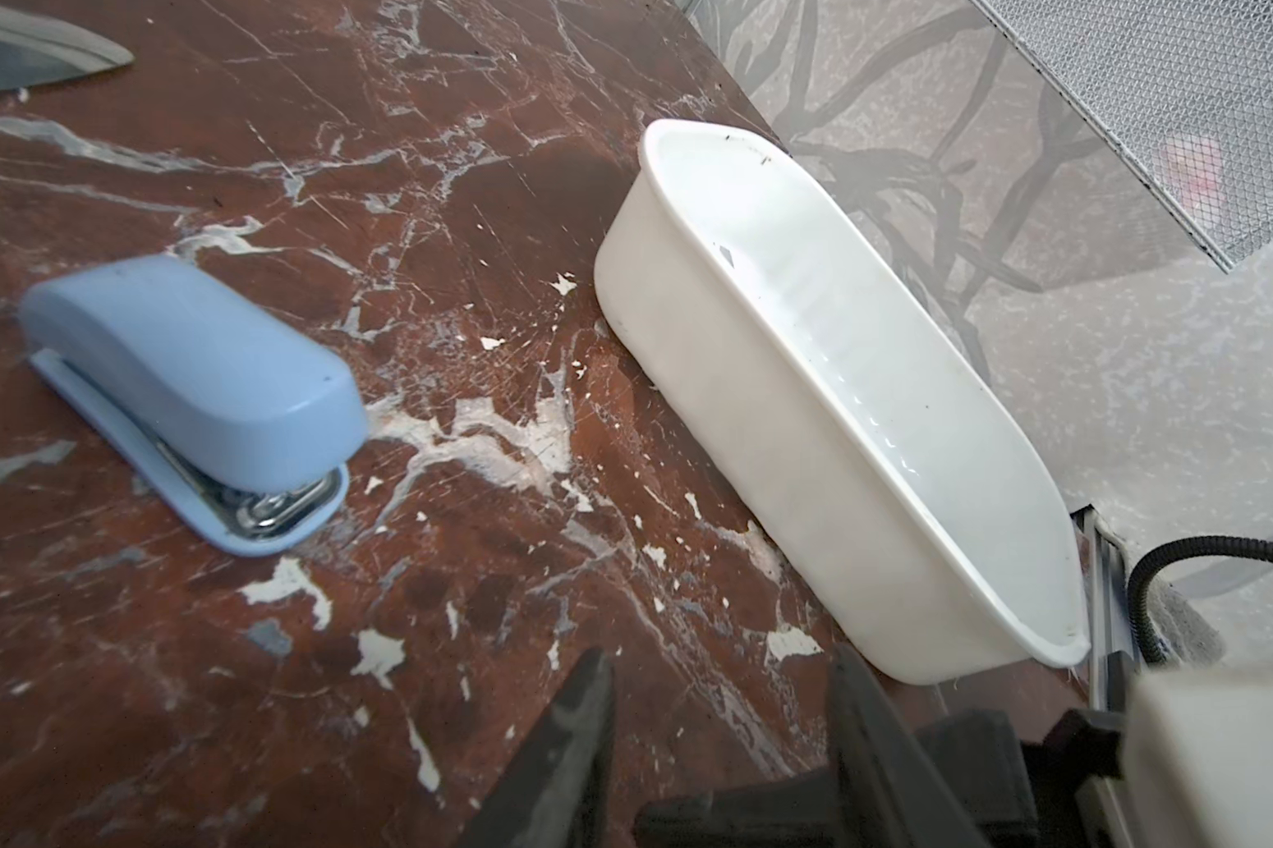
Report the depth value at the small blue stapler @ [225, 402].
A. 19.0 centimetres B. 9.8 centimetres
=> B
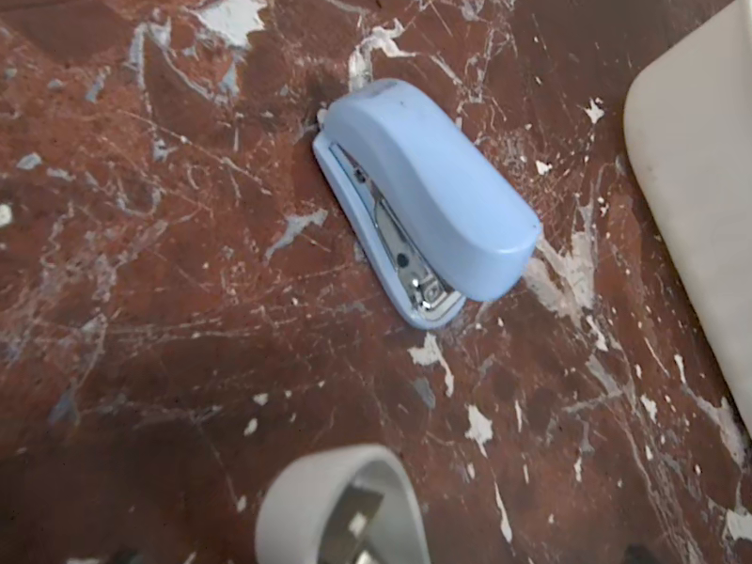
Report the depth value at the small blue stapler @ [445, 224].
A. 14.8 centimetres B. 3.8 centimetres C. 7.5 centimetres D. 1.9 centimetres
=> A
